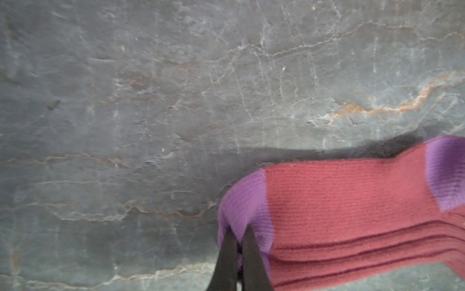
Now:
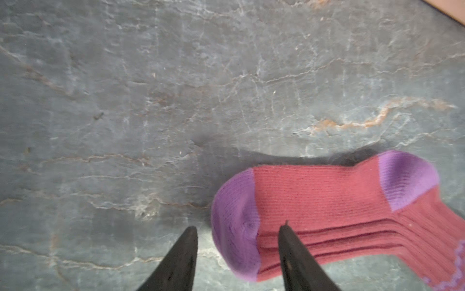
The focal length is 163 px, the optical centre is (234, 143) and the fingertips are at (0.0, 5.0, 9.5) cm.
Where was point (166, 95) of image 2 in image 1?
[141, 75]
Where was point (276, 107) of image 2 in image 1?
[286, 88]
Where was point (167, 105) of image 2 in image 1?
[143, 89]
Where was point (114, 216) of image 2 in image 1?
[85, 228]
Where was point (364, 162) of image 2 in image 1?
[407, 152]
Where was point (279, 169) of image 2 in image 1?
[299, 167]
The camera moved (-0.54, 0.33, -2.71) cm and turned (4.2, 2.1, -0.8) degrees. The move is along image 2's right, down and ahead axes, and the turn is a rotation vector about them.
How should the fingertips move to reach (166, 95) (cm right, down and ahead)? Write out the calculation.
Match in image 1: (141, 75)
Lens distortion: small
Corrected for the turn = (141, 75) rotated by (-4.2, -2.1, 0.8) degrees = (137, 86)
Shift in x = 137 - 166 = -29 px
Pixels from centre = 137 - 234 = -97 px
Depth = (focal length * move right - pixels from centre * move ahead) / shift = (163 * (-0.54) - (-97) * (-2.71)) / (-29) = (-88.02 - 262.87) / (-29) = -350.89 / (-29) = 12.1 cm
Right of the camera ~ -5.0 cm
Down from the camera ~ -3.3 cm
From the fingertips = (right, down, depth) - fingertips = (-5.0, -3.3, 12.1) - (0.0, 5.0, 9.5) = (-5.0, -8.3, 2.6) cm
Between the fingers? no
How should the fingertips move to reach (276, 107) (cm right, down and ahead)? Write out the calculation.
Match in image 1: (286, 88)
Lens distortion: small
Corrected for the turn = (286, 88) rotated by (-4.2, -2.1, 0.8) degrees = (279, 102)
Shift in y = 102 - 107 = -5 px, too small to triangulate
Depth by eye ~ 13.3 cm
Right of the camera = (x - centre x) * depth / focal length = (276 - 234) * 13.3 / 163 = 3.4 cm
Down from the camera = (y - centre y) * depth / focal length = (107 - 143) * 13.3 / 163 = -2.9 cm
From the fingertips = (right, down, depth) - fingertips = (3.4, -2.9, 13.3) - (0.0, 5.0, 9.5) = (3.4, -7.9, 3.8) cm
Between the fingers? no
